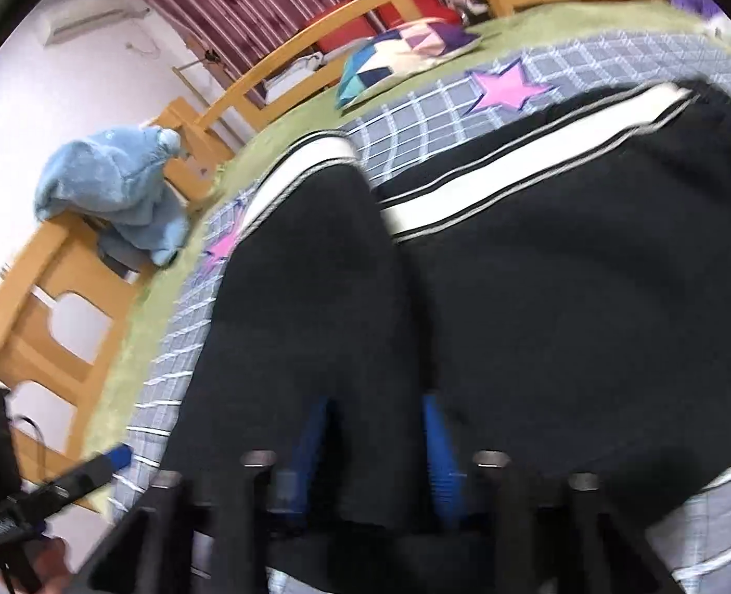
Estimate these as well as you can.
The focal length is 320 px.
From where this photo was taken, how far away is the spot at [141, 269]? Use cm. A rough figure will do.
75 centimetres
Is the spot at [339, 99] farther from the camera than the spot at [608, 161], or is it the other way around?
The spot at [339, 99]
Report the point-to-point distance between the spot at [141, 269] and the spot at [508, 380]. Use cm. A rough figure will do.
95 centimetres
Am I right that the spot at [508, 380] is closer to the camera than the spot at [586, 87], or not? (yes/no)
Yes
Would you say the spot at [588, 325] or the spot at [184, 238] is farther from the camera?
The spot at [184, 238]
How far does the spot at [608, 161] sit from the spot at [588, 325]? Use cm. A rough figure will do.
12 centimetres
